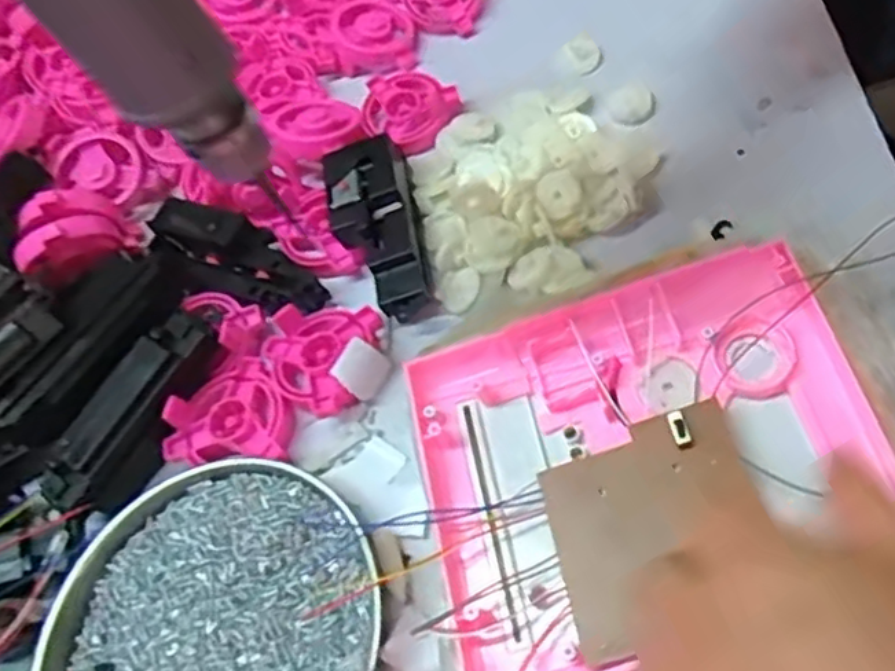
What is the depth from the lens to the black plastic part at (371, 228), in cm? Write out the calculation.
Edges: (359, 141), (402, 324)
Actual span parallel to the image plane ≈ 9.3 cm
Span in the image = √((402 - 359)² + (324 - 141)²) = 188 px
Focal length ≈ 810 px
Depth = focal length × actual span / span in the image = 810 × 9.3 / 188 = 40.1 cm
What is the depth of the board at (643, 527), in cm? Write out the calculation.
Edges: (559, 464), (630, 660)
Actual span parallel to the image plane ≈ 7.2 cm
Span in the image = √((630 - 559)² + (660 - 464)²) = 208 px
Depth = focal length × actual span / span in the image = 810 × 7.2 / 208 = 28.0 cm
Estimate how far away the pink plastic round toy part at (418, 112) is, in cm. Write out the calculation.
Edges: (367, 84), (444, 128)
Actual span parallel to the image plane ≈ 4.9 cm
Span in the image = √((444 - 367)² + (128 - 84)²) = 89 px
Depth = focal length × actual span / span in the image = 810 × 4.9 / 89 = 44.6 cm
